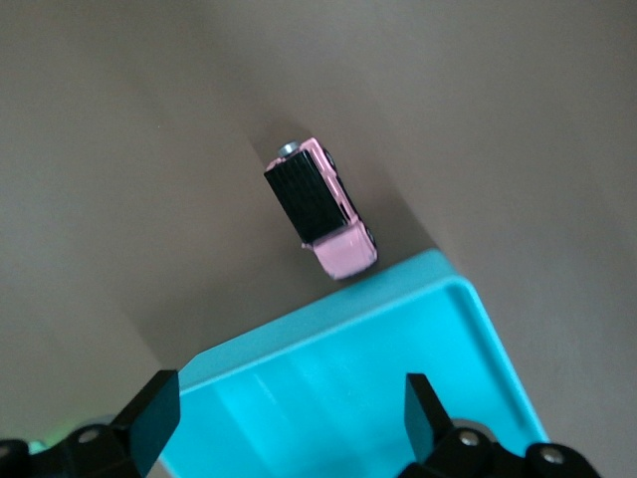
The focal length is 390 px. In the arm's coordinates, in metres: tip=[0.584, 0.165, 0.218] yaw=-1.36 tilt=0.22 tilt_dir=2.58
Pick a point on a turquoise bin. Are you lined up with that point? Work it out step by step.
Turquoise bin: pixel (300, 397)
Where the gripper would land: (338, 254)
Gap right in the image ≈ -0.047 m
Gap up in the image ≈ -0.180 m
Image right, in the arm's axes = (cos(yaw), sin(yaw)) = (cos(-1.36), sin(-1.36)) = (0.209, -0.978)
Image up, in the arm's axes = (-sin(yaw), cos(yaw)) = (0.978, 0.209)
Move = gap right · image right + gap up · image up = -0.047 · (0.209, -0.978) + (-0.180) · (0.978, 0.209) = (-0.186, 0.008) m
New position = tip + move = (0.584, 0.165) + (-0.186, 0.008) = (0.398, 0.173) m
Distance to move = √((-0.186)² + 0.008²) = 0.186 m
Lined up (within 0.02 m)? 0.186 ≥ 0.02, so no
